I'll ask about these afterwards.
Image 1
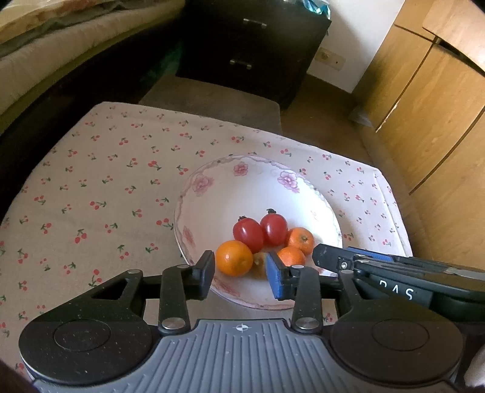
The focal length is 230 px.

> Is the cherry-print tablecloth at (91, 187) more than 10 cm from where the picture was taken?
yep
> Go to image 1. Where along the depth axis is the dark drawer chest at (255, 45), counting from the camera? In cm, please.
76.3 cm
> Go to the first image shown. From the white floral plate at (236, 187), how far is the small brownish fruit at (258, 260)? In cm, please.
10.3 cm
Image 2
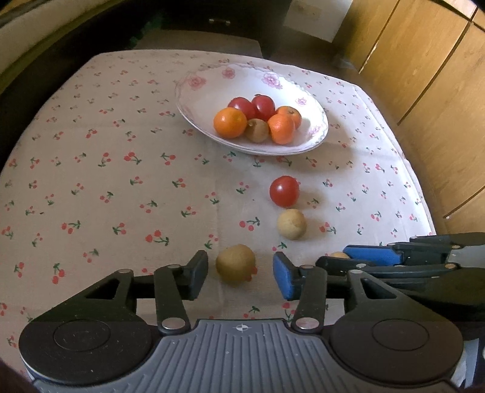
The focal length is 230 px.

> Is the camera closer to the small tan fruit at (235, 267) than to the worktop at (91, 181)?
yep
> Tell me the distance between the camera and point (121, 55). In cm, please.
31.6 cm
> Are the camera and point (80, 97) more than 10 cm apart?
yep
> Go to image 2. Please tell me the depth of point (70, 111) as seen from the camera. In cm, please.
21.7 cm
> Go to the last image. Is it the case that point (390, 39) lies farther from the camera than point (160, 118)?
yep
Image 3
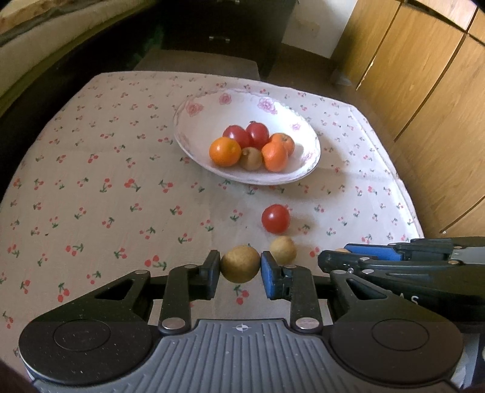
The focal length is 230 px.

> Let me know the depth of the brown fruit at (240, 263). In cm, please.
14.3 cm
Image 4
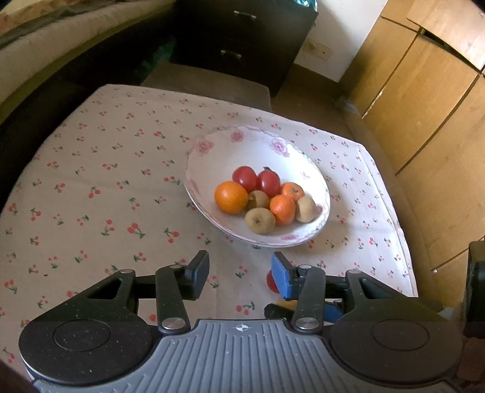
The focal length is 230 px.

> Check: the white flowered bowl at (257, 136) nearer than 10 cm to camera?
nope
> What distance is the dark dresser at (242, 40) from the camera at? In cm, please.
78.9 cm
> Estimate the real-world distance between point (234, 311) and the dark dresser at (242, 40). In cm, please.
100.4 cm
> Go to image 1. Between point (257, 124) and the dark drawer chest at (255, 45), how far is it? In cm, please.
60.9 cm
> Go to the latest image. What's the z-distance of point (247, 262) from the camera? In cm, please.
23.3 cm
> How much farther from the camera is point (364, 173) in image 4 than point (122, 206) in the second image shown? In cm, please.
22.3 cm
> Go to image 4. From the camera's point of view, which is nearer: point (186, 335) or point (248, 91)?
point (186, 335)
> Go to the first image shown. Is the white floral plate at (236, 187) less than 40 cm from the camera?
yep
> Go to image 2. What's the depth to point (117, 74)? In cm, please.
27.8 cm
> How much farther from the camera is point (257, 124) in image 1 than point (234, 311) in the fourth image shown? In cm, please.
21.4 cm
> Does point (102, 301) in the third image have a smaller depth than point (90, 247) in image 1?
yep
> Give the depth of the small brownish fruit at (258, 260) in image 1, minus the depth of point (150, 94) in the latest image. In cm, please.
-14.0 cm
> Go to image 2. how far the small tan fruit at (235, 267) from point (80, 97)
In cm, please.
30.9 cm
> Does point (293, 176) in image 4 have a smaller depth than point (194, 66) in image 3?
yep
